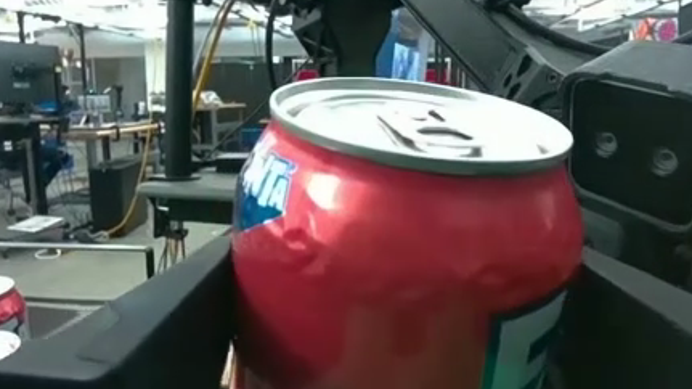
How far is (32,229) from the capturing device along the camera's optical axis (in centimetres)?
356.5

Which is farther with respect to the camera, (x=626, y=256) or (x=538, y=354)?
(x=626, y=256)

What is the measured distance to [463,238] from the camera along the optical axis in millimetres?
74

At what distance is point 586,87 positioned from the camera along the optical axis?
0.519ft

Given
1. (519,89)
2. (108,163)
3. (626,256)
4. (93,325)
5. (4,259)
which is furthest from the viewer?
(108,163)

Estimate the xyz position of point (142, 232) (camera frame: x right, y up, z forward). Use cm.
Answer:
(-153.0, -28.0, 391.0)

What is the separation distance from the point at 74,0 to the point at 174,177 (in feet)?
15.768

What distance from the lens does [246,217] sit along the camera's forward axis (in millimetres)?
88

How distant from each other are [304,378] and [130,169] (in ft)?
14.124

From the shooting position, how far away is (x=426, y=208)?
0.074 meters

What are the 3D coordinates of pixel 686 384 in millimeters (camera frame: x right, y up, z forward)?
(45, -25, 69)

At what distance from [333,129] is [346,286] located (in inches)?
0.98

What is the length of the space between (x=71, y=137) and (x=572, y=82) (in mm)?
4281

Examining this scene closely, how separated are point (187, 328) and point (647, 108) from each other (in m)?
0.137

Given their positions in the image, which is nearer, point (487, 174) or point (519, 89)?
point (487, 174)

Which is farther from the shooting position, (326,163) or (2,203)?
(2,203)

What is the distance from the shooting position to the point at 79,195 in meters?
4.357

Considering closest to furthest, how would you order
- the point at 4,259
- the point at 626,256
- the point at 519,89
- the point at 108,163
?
the point at 626,256
the point at 519,89
the point at 4,259
the point at 108,163

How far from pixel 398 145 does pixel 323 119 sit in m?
0.014

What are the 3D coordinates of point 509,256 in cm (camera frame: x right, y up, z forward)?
(2.4, -0.9, 7.6)

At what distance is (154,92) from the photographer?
16.422ft

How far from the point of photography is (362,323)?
0.251 ft

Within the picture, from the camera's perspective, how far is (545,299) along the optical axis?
80 millimetres
